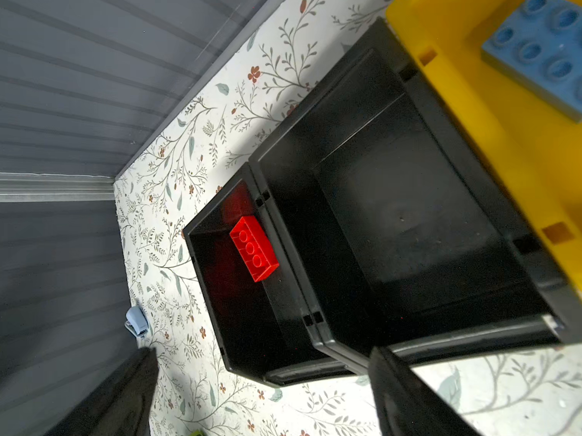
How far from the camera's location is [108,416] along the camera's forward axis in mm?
63

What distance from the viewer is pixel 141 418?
81 millimetres

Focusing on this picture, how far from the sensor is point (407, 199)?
8.26 inches

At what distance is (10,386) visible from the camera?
1.432 feet

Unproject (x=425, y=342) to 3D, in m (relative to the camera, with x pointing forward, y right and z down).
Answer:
(0.171, 0.084, 0.073)

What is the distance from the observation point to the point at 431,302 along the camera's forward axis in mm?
206

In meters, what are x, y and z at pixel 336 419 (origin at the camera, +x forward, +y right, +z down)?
(0.265, 0.044, 0.189)

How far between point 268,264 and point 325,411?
5.99 inches

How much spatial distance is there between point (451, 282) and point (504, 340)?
4.6 centimetres

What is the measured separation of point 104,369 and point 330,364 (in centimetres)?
61.4

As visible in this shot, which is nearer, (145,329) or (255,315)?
(255,315)

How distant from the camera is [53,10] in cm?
23.9

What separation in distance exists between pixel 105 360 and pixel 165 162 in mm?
472

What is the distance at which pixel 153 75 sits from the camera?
363 millimetres

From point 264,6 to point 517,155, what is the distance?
1.013ft

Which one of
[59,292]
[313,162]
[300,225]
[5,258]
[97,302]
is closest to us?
[300,225]

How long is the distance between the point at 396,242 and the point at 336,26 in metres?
0.186

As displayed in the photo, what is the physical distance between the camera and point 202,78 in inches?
14.98

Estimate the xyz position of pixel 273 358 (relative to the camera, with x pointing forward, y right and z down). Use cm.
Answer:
(27.3, -2.0, 13.9)

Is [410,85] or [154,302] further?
[154,302]

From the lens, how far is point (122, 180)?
1.805ft

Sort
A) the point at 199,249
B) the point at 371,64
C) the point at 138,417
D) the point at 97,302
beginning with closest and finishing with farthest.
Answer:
the point at 138,417
the point at 371,64
the point at 199,249
the point at 97,302

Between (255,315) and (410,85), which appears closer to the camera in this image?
(410,85)
